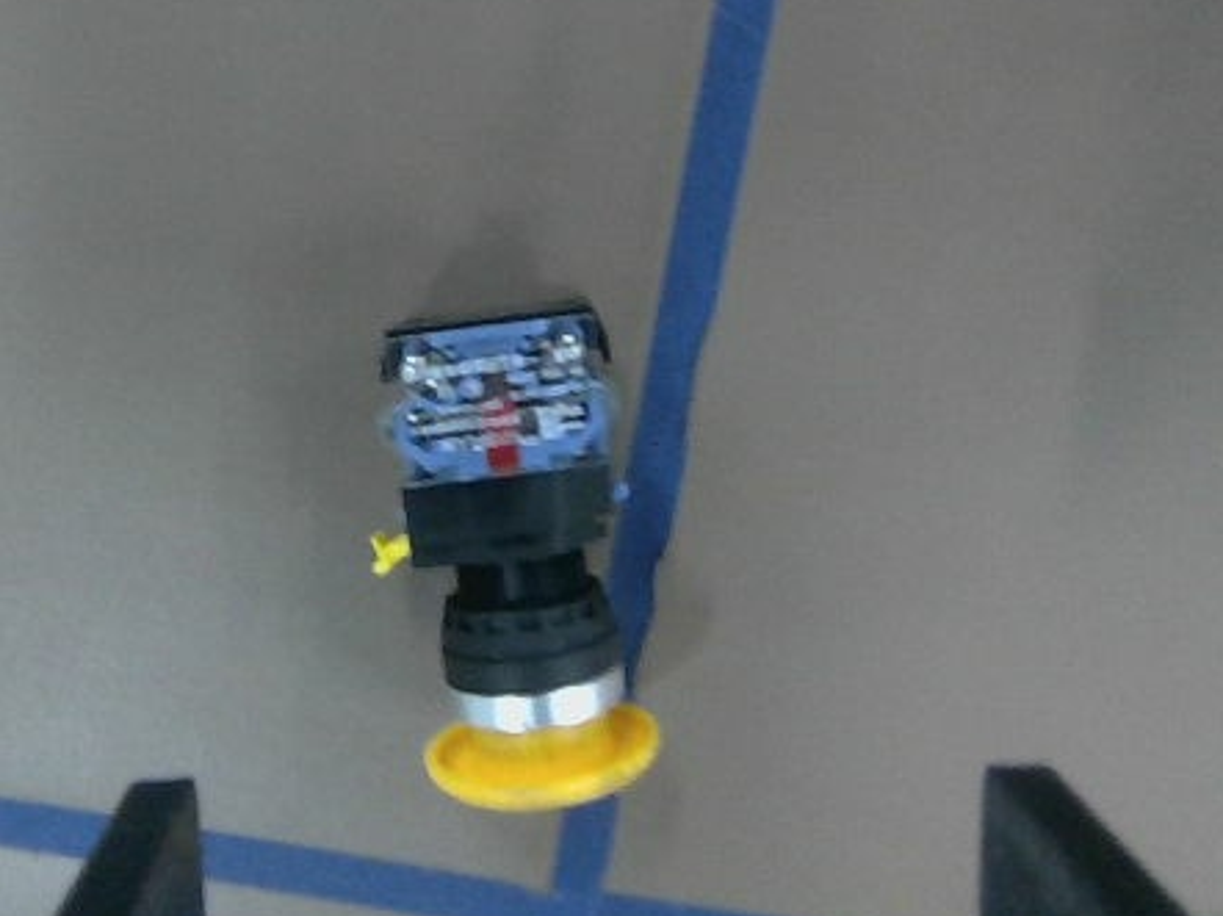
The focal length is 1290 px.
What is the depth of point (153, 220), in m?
0.220
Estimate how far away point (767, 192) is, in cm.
21.5
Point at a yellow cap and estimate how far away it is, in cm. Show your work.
Pixel: (557, 765)
Edges: (429, 775), (657, 748)
Size in the image = √((657 - 429)² + (775 - 748)²) = 230 px
Real size ≈ 3.6 cm
Distance from the camera = focal length · real size / size in the image = 1290 · 3.6 / 230 = 20.2 cm
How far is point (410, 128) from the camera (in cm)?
21.6
